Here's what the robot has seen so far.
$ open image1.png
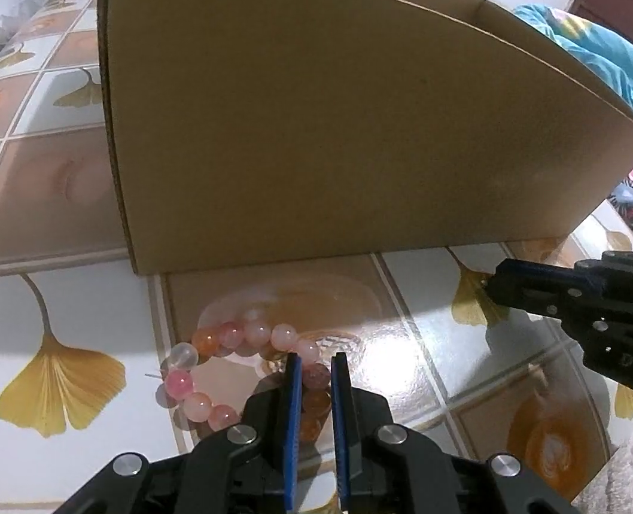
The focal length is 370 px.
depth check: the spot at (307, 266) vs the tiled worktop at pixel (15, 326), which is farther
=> The spot at (307, 266)
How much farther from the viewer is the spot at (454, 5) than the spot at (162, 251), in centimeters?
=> 14.7 cm
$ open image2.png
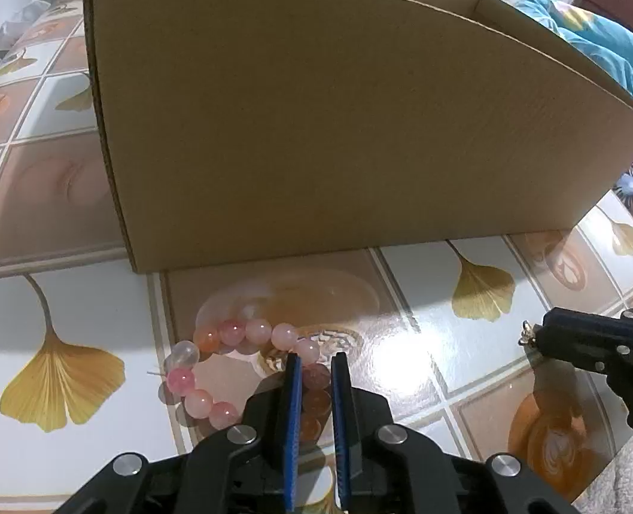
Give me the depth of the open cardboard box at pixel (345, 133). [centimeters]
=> 10.8 cm
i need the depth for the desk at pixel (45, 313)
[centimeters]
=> 11.5 cm
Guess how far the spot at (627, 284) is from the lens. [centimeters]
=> 21.6 cm
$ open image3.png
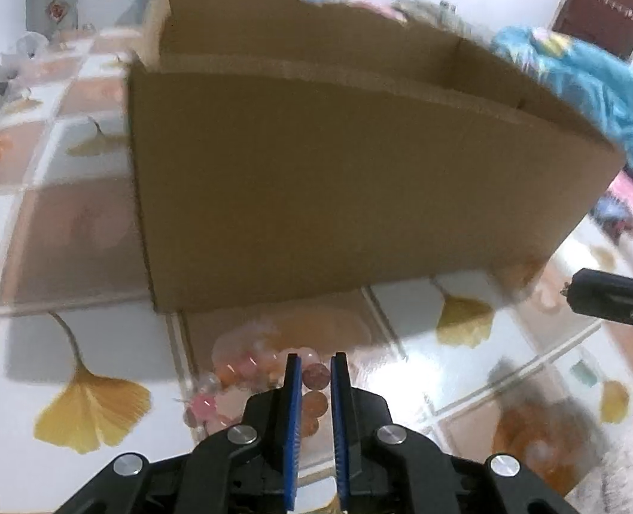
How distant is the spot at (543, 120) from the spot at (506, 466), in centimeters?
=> 29.4 cm
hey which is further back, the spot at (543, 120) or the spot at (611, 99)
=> The spot at (611, 99)
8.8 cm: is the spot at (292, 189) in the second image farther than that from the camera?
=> Yes
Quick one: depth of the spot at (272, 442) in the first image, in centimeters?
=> 7.6 cm
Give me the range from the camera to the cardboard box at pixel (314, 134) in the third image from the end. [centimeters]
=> 10.2 cm
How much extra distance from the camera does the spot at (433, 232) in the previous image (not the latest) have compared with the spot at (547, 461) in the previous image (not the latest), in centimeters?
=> 5.4 cm
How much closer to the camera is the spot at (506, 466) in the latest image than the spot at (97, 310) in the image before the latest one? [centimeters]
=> 6.2 cm
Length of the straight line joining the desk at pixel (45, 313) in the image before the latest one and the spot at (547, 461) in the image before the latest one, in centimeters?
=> 22.5 cm
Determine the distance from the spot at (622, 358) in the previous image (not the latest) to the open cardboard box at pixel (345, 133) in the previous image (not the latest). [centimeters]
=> 14.8 cm
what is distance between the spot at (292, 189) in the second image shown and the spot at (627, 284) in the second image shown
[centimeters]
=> 27.7 cm
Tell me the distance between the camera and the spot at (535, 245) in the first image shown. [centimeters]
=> 22.3 cm
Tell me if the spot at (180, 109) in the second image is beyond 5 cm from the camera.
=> Yes
